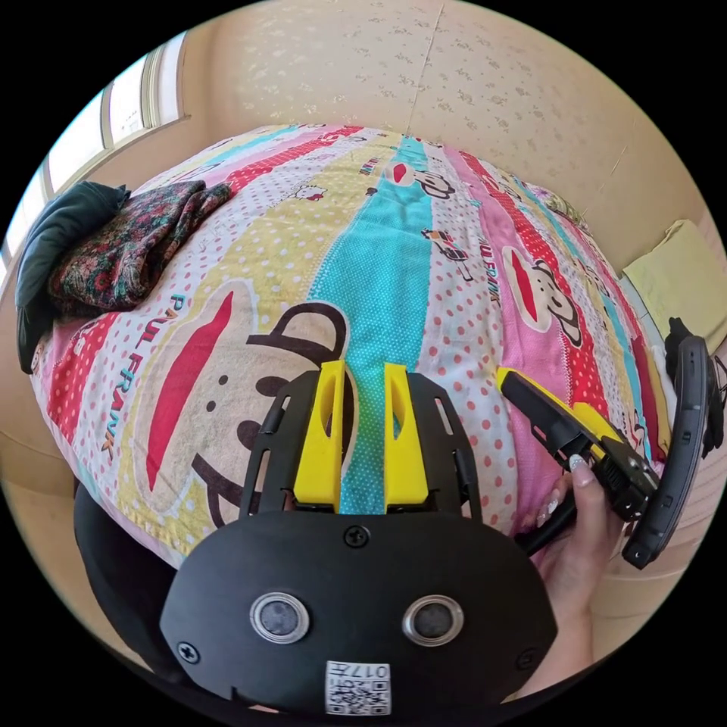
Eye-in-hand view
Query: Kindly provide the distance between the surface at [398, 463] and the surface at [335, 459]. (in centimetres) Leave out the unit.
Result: 2.3
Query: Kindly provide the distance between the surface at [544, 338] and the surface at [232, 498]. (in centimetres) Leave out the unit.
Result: 36.0
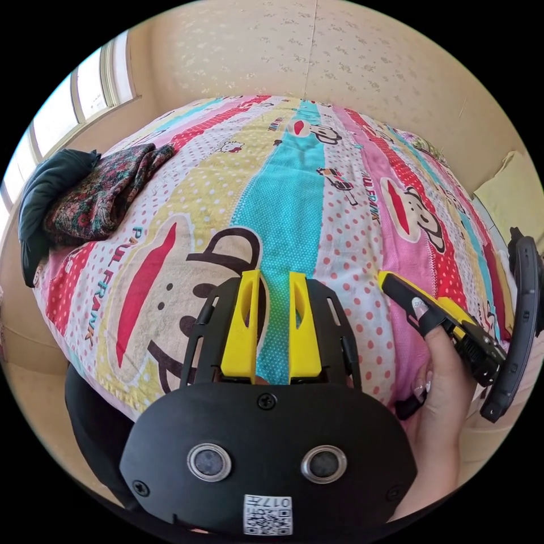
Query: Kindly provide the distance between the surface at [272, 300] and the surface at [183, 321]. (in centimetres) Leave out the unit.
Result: 8.4
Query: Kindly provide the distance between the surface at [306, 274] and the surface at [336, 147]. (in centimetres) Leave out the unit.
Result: 38.7
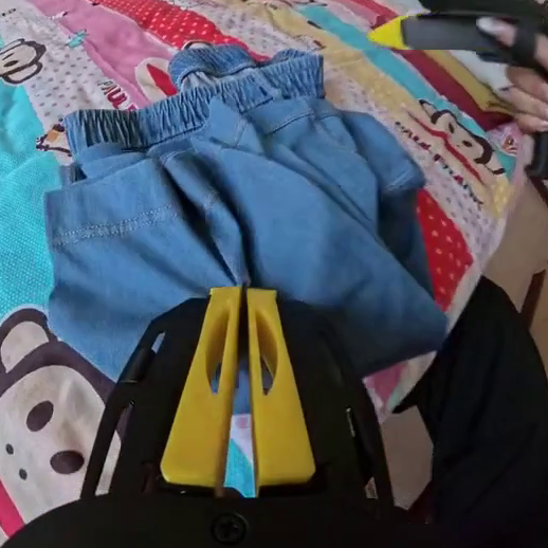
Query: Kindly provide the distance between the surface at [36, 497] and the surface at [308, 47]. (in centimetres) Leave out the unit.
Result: 66.8
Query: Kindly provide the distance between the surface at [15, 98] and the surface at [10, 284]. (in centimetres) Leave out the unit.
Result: 29.9
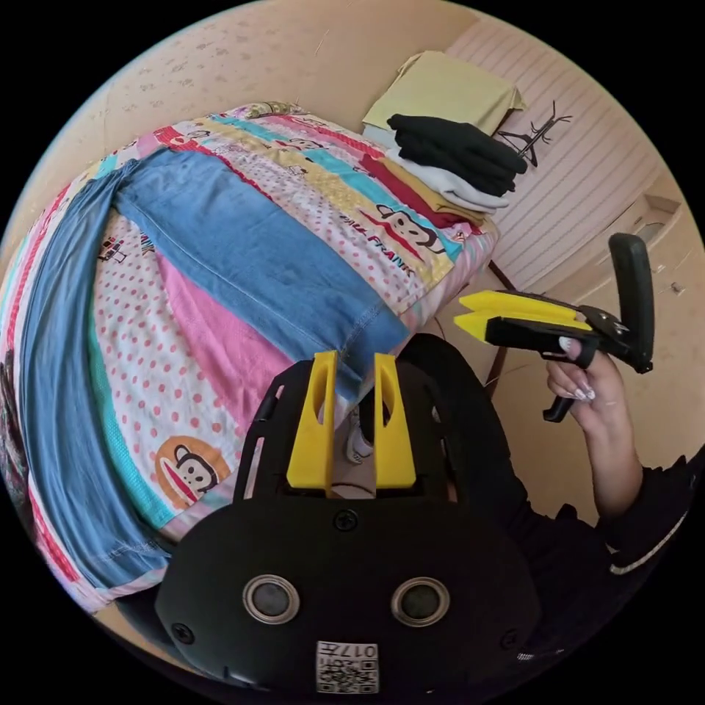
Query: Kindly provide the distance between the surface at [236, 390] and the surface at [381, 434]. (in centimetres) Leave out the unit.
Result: 14.9
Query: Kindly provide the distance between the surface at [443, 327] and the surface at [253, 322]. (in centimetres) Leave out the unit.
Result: 134.0
